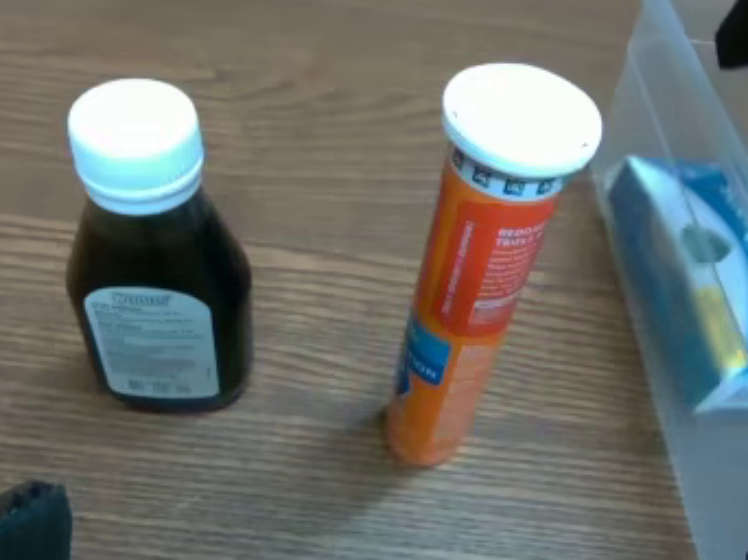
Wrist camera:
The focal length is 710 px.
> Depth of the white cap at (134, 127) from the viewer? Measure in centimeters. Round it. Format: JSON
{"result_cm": 16}
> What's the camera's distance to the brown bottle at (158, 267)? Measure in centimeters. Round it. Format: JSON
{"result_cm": 19}
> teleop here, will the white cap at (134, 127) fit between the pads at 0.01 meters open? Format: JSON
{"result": false}
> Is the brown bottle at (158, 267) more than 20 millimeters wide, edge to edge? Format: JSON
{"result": true}
